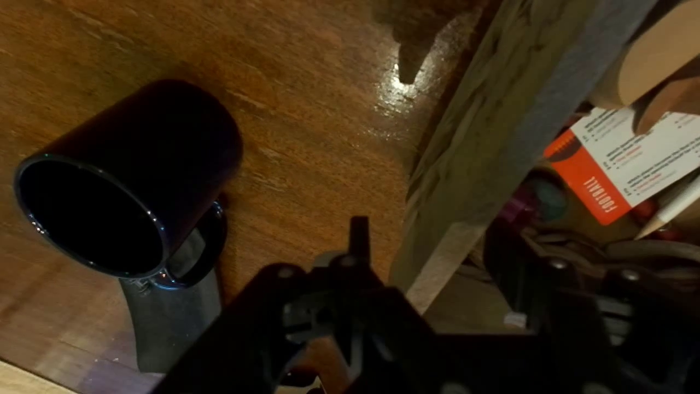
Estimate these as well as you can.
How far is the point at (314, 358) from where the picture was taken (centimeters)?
42.6 cm

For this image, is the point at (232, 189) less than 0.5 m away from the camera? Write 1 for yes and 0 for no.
1

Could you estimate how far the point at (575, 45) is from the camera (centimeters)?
9.4 cm

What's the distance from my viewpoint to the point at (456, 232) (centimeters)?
13.4 cm

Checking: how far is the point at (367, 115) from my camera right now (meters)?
0.244 m

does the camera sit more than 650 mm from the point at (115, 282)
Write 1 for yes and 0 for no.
0

